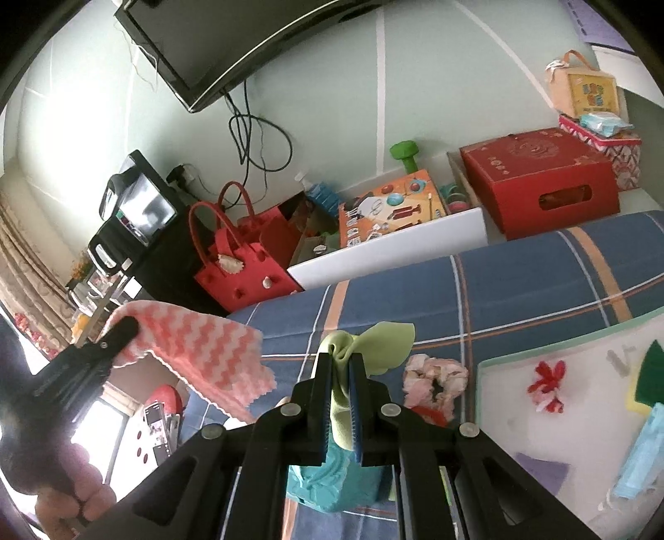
What distance separates the spot at pixel (166, 239) from the camera (centimeters)?

62.0 centimetres.

Out of the spot at pixel (223, 487) and the spot at pixel (240, 198), which one is the farther away?

The spot at pixel (240, 198).

The spot at pixel (221, 255) and the spot at pixel (496, 234): which is further from the camera?

The spot at pixel (221, 255).

Need the closer of the spot at pixel (119, 232) and the spot at pixel (491, 144) to the camera.

The spot at pixel (491, 144).

Find the distance between the spot at pixel (221, 255) and the spot at pixel (166, 239). Report lengths in centimeters.

23.3 centimetres.

